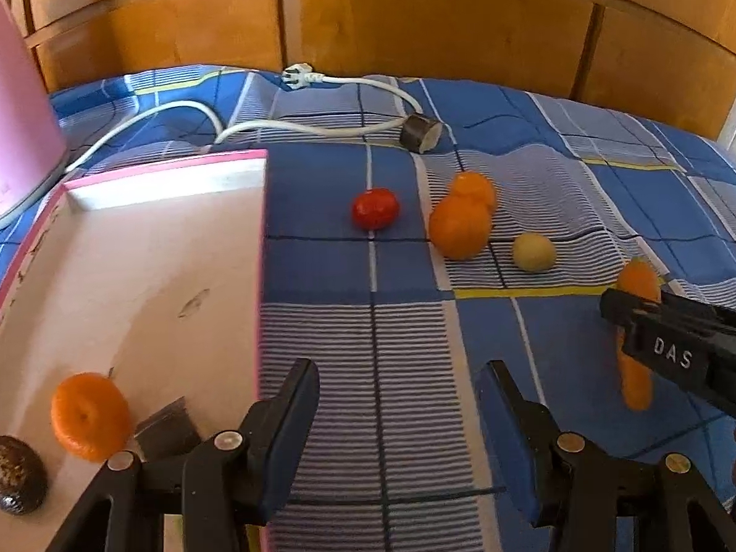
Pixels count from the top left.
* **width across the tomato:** 2.9 cm
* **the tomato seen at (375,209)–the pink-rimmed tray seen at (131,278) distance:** 16.2 cm
